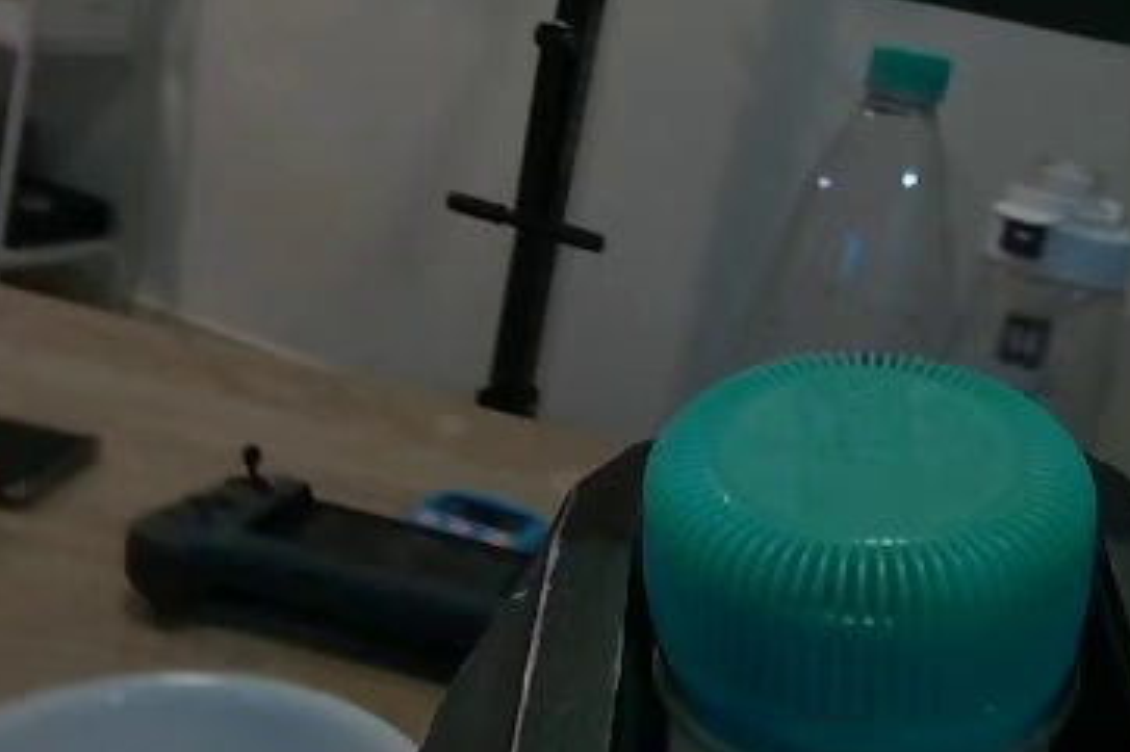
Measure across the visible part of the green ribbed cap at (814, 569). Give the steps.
Physical size ≈ 2.6 cm
Opposite edges: (644, 569), (1090, 569)
Size in pixels = 1090 − 644 = 446 px
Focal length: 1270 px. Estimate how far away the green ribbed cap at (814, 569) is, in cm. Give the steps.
Depth = focal length × physical size / size in pixels = 1270 × 2.6 / 446 = 7.4 cm
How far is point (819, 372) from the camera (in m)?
0.09
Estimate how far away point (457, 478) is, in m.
0.71
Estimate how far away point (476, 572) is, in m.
0.55
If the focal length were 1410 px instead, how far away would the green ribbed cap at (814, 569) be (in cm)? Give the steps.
Depth = focal length × physical size / size in pixels = 1410 × 2.6 / 446 = 8.2 cm
